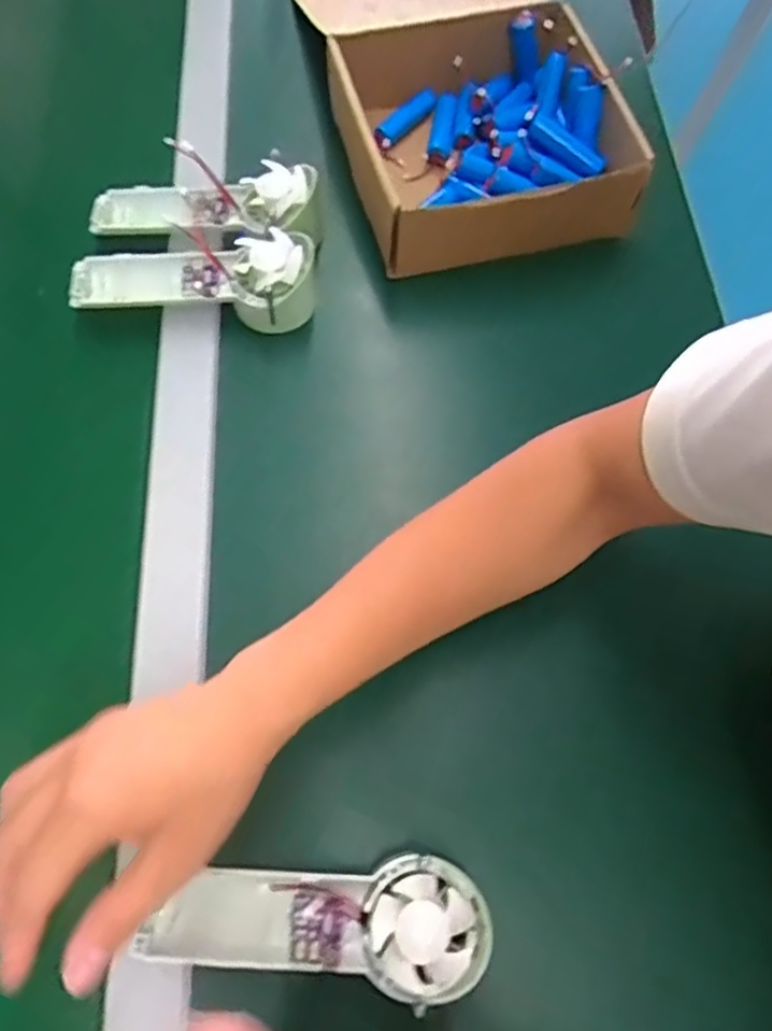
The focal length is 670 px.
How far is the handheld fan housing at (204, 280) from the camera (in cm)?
50.2
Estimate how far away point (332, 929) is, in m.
0.319
